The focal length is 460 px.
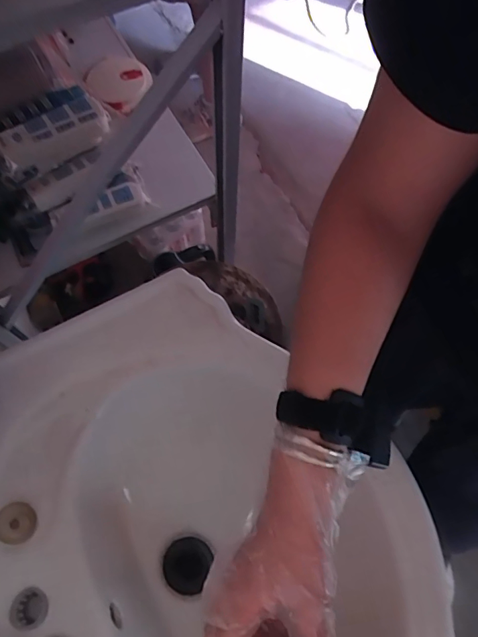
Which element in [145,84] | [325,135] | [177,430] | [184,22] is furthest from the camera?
[184,22]

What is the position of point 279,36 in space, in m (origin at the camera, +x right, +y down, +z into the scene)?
(0.160, -1.105, 1.796)

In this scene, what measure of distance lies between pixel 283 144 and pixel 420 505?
4.549 feet

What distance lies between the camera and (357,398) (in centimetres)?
31.7

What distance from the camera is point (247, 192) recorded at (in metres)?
1.443

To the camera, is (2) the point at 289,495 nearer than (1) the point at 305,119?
Yes

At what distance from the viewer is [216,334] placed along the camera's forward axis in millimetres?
514

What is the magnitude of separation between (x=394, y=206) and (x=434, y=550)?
32.8cm

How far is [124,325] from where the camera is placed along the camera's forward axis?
0.511 meters

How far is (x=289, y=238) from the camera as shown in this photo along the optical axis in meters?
1.581

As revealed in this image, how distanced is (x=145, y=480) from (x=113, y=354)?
168 millimetres

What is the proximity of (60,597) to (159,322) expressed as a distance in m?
0.282

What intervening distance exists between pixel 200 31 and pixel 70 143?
0.384 m

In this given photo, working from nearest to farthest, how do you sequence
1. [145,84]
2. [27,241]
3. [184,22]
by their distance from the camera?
[27,241], [145,84], [184,22]

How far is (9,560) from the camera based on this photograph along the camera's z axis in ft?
1.368

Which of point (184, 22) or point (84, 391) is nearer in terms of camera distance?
point (84, 391)

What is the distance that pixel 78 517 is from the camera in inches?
18.48

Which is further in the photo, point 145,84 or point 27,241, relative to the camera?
point 145,84

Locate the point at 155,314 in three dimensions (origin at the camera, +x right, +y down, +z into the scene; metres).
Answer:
(-0.095, -0.005, 0.519)

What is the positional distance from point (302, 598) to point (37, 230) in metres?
0.761

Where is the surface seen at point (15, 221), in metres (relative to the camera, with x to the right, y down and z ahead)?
(-0.388, -0.168, 0.788)

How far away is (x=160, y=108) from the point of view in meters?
0.602

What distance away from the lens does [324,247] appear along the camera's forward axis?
320 mm
